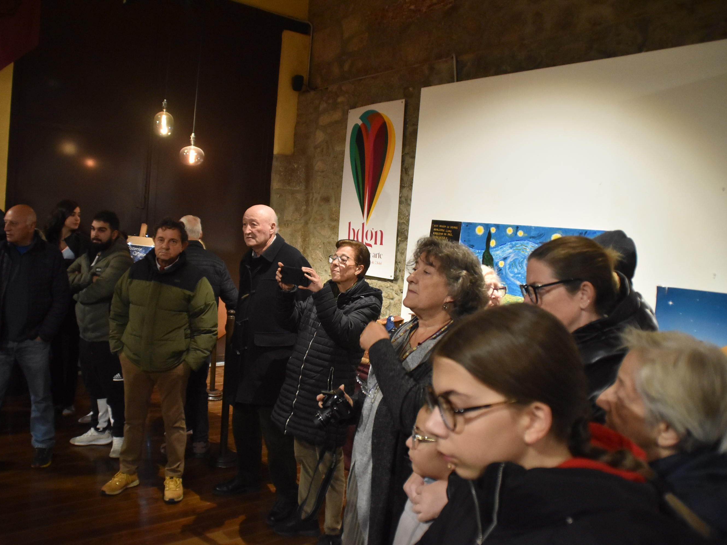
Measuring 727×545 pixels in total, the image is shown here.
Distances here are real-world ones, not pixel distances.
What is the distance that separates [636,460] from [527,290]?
82 cm

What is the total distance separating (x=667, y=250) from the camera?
3.54 meters

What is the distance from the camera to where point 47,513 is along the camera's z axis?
2941mm

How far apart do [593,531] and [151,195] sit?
6.14 meters

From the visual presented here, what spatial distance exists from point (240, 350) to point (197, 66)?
425cm

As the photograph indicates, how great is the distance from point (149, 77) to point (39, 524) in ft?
15.5

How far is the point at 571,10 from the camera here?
168 inches

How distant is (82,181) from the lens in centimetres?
572

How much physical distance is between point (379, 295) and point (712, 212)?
6.90ft

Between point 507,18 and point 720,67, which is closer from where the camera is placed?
point 720,67

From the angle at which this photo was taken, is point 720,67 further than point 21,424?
No

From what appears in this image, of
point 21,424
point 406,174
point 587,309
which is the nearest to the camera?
point 587,309

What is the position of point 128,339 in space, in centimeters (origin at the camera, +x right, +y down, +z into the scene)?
(-135, 38, 319)

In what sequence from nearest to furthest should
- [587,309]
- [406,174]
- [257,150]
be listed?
[587,309]
[406,174]
[257,150]

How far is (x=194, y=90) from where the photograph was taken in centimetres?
632

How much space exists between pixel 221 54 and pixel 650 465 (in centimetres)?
650

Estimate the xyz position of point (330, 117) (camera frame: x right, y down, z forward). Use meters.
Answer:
(-0.38, -1.79, 6.49)

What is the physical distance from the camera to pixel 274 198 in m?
6.90

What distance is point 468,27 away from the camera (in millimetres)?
5057

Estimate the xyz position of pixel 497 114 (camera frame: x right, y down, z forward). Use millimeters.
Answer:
(1088, -1281, 4575)

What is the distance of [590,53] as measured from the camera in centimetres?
415

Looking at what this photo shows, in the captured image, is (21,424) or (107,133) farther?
(107,133)

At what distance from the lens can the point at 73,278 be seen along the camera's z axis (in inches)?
164
